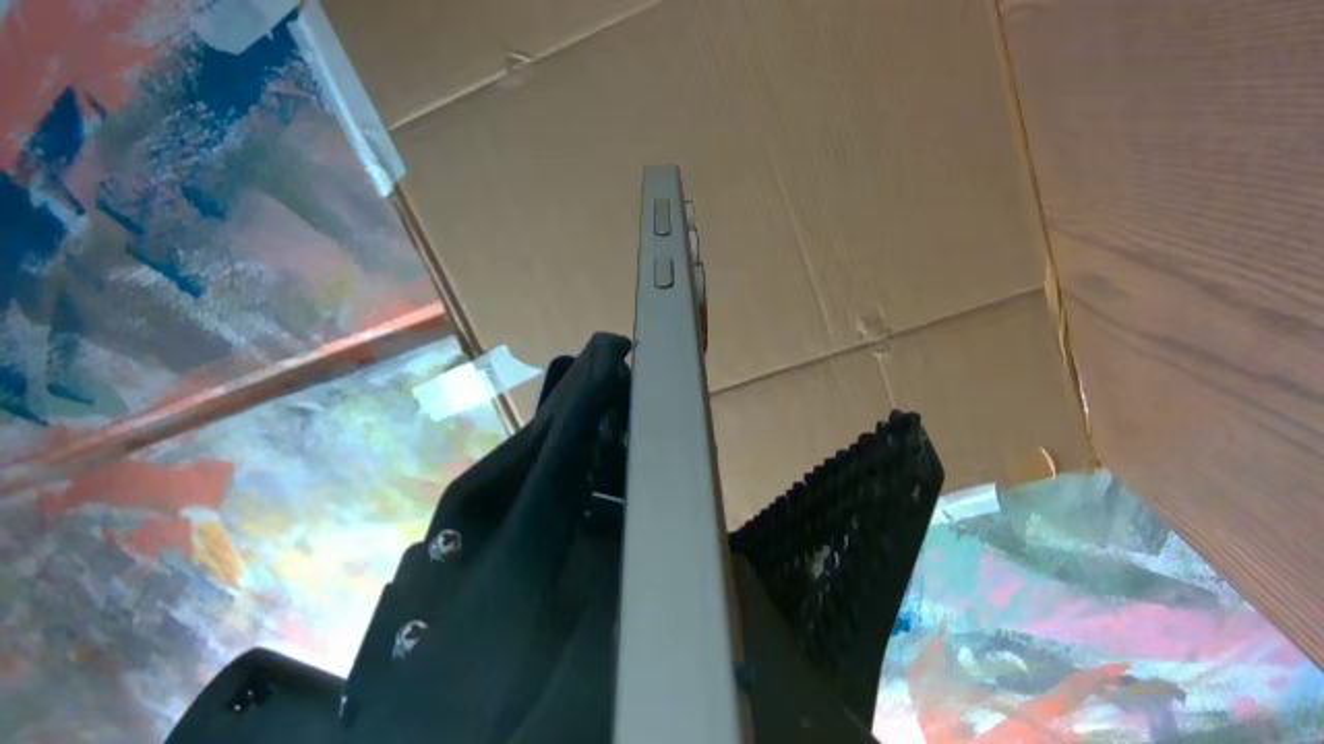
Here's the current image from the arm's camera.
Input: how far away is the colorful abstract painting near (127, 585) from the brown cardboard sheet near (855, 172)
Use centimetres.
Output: 108.5 centimeters
